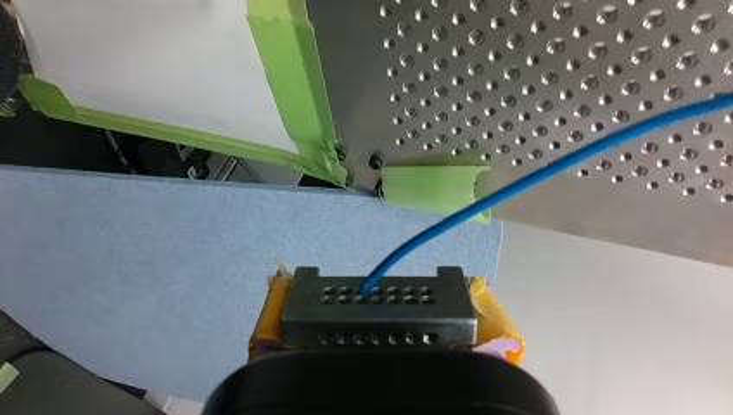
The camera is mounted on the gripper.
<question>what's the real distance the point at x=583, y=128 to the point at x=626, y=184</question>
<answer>~5.3 centimetres</answer>
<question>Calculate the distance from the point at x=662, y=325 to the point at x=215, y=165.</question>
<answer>~85.5 centimetres</answer>
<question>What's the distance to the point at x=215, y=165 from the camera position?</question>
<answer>~109.0 centimetres</answer>
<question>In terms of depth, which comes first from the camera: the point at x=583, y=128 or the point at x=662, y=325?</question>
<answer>the point at x=583, y=128</answer>
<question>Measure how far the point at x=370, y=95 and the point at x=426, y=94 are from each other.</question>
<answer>~3.9 centimetres</answer>
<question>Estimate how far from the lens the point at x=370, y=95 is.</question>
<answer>~33.9 centimetres</answer>
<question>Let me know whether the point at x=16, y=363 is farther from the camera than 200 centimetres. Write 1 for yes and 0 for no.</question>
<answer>0</answer>
